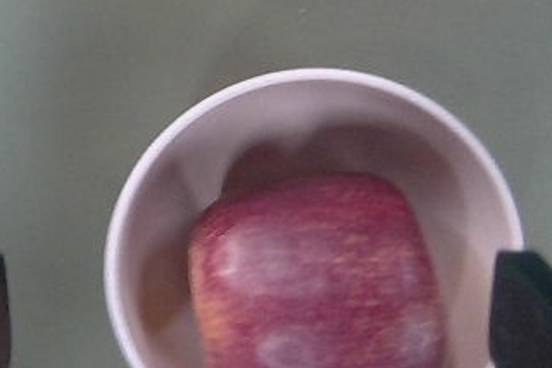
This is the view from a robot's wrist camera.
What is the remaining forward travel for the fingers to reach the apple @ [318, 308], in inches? Around 1.9 in forward.
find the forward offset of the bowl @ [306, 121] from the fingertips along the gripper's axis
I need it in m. 0.106 m forward.
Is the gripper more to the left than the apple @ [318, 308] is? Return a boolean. True
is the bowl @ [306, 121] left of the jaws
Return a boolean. False
